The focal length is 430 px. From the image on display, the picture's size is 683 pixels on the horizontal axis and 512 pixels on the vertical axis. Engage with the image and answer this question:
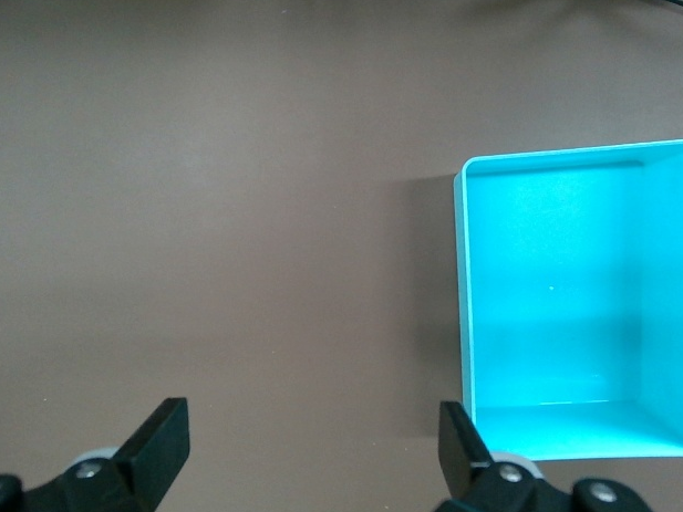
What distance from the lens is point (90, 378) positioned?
58.3cm

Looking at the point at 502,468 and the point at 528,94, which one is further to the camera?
the point at 528,94

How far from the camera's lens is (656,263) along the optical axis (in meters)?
0.481

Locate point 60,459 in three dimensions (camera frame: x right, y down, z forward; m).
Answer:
(-0.395, 0.287, 0.601)

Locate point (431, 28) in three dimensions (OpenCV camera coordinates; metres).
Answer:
(0.104, -0.265, 0.493)

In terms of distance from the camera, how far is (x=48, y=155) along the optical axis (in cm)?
54.8

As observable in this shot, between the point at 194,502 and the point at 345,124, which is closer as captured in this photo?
the point at 345,124

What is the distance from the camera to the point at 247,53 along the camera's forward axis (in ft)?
1.683

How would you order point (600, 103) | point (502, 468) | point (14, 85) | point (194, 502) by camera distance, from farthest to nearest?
point (194, 502), point (14, 85), point (600, 103), point (502, 468)

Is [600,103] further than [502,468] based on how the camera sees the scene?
Yes

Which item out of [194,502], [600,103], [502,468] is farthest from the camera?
[194,502]

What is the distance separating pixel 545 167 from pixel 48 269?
0.642 metres

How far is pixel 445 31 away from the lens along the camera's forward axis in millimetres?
492

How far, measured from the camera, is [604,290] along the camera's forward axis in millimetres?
514

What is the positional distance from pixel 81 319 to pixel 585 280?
2.130 feet

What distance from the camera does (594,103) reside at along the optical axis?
0.489 meters

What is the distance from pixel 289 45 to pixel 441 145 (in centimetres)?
21.6

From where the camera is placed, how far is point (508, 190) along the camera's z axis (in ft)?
1.669

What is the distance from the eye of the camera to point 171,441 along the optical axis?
5.33 inches

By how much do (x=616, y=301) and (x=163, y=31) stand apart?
2.104 ft

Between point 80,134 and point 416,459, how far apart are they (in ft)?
1.979

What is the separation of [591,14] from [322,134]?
33.4cm

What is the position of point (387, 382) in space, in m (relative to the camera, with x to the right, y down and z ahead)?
(0.060, 0.162, 0.550)
